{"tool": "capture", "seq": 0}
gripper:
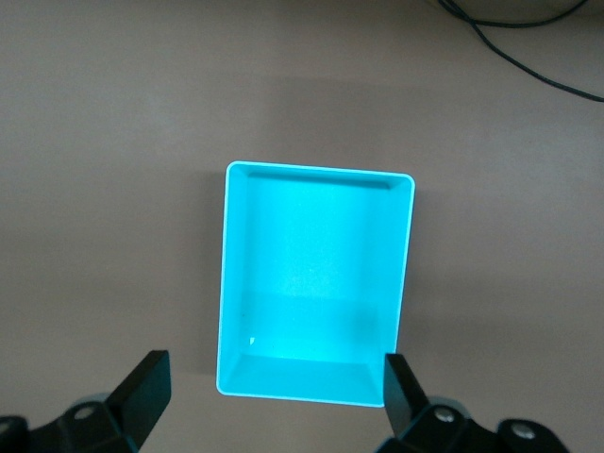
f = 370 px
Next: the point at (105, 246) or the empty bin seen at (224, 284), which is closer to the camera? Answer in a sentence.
Between the point at (105, 246) and the empty bin seen at (224, 284), the one closer to the camera is the empty bin seen at (224, 284).
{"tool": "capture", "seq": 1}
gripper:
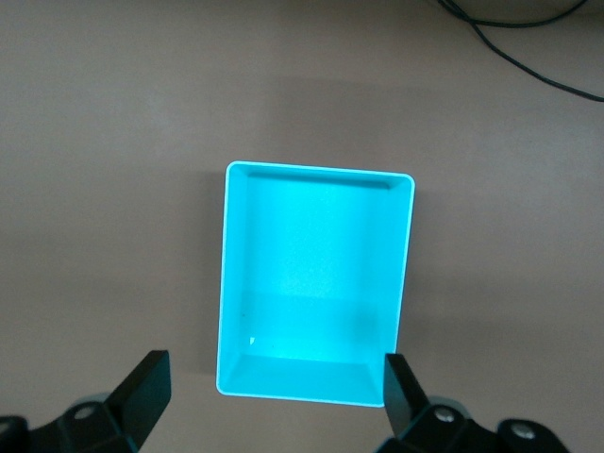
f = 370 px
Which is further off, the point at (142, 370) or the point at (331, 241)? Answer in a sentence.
From the camera's viewpoint, the farther of the point at (142, 370) and the point at (331, 241) is the point at (331, 241).
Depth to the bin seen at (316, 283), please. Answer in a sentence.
The image puts the bin seen at (316, 283) at a depth of 58.7 cm.
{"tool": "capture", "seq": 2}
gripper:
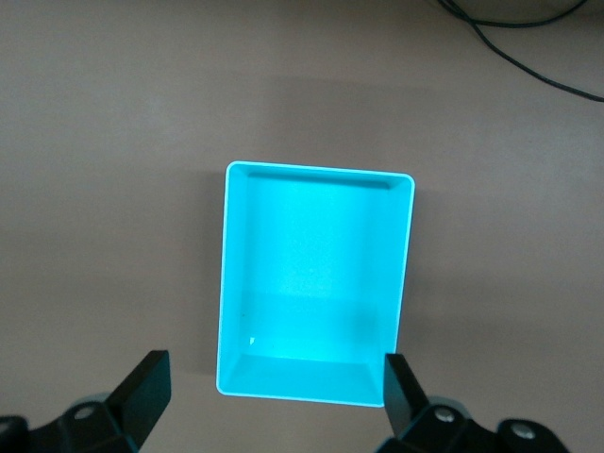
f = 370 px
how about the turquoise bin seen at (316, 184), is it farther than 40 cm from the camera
Yep.
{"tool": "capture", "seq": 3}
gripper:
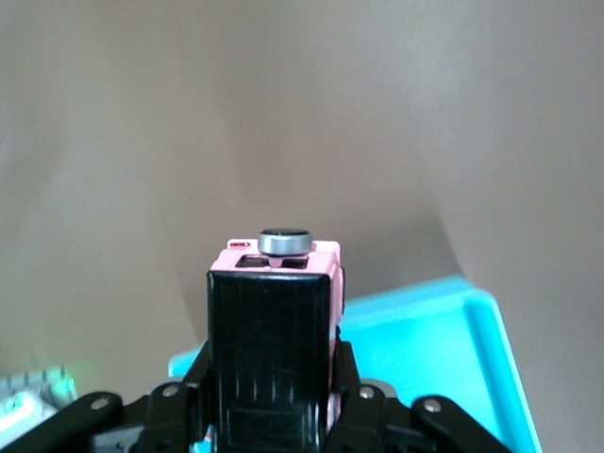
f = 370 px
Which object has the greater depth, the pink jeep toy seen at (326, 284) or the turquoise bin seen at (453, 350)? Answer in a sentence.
For the pink jeep toy seen at (326, 284) versus the turquoise bin seen at (453, 350), the deeper object is the turquoise bin.
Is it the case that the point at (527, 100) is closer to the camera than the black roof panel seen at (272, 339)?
Nope.
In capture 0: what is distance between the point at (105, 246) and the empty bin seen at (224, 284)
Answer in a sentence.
The point at (105, 246) and the empty bin seen at (224, 284) sit about 23.8 cm from each other.
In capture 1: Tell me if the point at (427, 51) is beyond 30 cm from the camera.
Yep.
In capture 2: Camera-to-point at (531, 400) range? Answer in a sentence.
The estimated depth of the point at (531, 400) from the camera is 60.1 cm.
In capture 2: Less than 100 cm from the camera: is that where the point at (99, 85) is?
Yep.
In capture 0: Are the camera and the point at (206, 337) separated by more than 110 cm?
Nope.
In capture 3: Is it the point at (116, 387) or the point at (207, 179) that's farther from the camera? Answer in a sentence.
Of the point at (116, 387) and the point at (207, 179), the more remote from the camera is the point at (116, 387).
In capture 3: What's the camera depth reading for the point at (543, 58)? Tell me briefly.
The depth of the point at (543, 58) is 34.6 cm.
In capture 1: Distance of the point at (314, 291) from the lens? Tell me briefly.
The point at (314, 291) is at a depth of 58.9 cm.
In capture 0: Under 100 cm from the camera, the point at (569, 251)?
Yep.
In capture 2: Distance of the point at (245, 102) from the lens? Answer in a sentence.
In camera coordinates, the point at (245, 102) has a depth of 55.8 cm.
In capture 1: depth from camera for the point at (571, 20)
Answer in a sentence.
The point at (571, 20) has a depth from the camera of 53.2 cm.
